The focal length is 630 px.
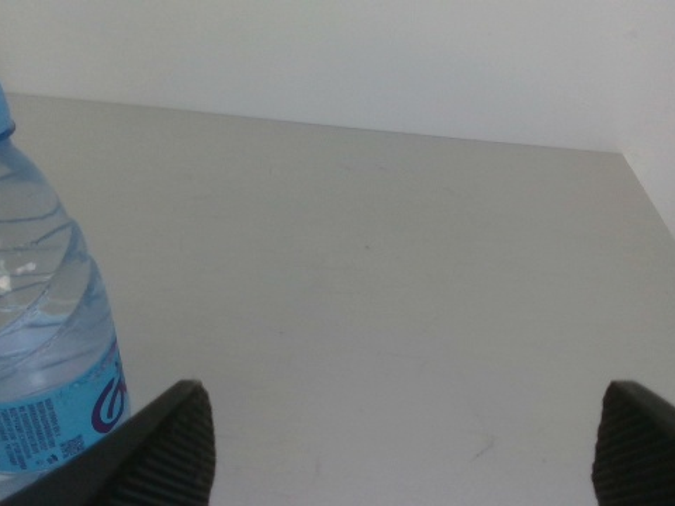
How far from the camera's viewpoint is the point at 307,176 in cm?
53.3

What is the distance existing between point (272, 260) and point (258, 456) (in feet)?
0.53

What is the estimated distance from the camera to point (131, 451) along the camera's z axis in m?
0.09

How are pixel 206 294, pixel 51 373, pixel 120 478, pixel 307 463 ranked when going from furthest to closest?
pixel 206 294 → pixel 307 463 → pixel 51 373 → pixel 120 478

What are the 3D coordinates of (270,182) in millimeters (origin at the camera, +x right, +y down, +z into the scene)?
(-54, -58, 521)

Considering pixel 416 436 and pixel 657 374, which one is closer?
pixel 416 436

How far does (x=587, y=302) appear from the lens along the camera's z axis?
1.309 feet

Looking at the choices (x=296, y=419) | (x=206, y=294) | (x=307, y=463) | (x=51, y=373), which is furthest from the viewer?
(x=206, y=294)

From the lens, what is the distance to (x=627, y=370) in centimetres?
34.5

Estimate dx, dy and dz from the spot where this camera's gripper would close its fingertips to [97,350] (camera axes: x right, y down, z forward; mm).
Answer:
(-101, 3, 120)

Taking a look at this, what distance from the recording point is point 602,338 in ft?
1.21

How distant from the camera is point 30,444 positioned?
235 millimetres

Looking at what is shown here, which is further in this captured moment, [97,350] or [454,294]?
[454,294]

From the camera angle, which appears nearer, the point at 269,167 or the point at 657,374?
the point at 657,374

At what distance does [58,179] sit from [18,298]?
1.062 feet

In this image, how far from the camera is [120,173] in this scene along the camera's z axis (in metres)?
0.52

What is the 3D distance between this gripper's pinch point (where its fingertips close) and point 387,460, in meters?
0.18

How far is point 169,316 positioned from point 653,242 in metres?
0.35

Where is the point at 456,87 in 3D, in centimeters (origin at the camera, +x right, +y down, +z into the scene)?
(11.2, -15.5, 59.4)

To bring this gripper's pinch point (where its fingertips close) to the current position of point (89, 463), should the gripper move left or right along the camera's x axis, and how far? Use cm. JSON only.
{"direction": "left", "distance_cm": 4.6}

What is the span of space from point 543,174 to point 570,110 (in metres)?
0.08

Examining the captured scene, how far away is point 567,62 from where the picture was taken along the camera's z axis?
572mm

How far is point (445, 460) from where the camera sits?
0.937ft

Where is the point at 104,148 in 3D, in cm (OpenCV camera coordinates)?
(-19.9, -9.0, 55.6)

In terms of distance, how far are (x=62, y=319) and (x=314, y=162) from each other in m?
0.36

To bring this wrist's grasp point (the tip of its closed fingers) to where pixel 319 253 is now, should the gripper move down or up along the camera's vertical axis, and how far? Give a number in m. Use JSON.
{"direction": "up", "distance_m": 0.032}

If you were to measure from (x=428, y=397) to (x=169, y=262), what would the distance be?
19.2 cm
